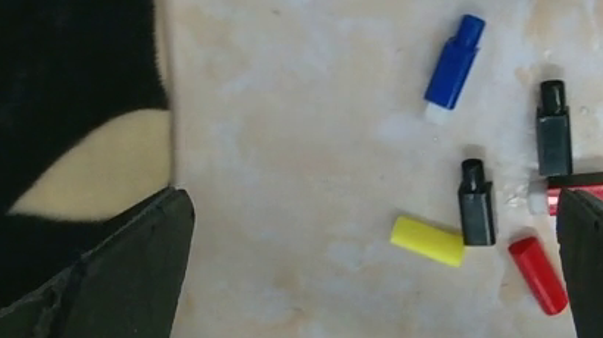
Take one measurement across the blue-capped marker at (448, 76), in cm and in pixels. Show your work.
Real size ≈ 4.4 cm
Edge pixels: (431, 121), (473, 16)
Size in pixels = √((473 − 431)² + (121 − 16)²) = 113 px
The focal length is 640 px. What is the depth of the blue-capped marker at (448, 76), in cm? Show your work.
Distance = focal length × real size ÷ size in pixels = 640 × 4.4 ÷ 113 = 24.9 cm
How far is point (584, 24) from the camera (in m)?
0.223
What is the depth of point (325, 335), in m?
0.296
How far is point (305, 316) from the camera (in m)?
0.296
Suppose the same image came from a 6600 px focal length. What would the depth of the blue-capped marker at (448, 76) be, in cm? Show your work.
Distance = focal length × real size ÷ size in pixels = 6600 × 4.4 ÷ 113 = 257.0 cm
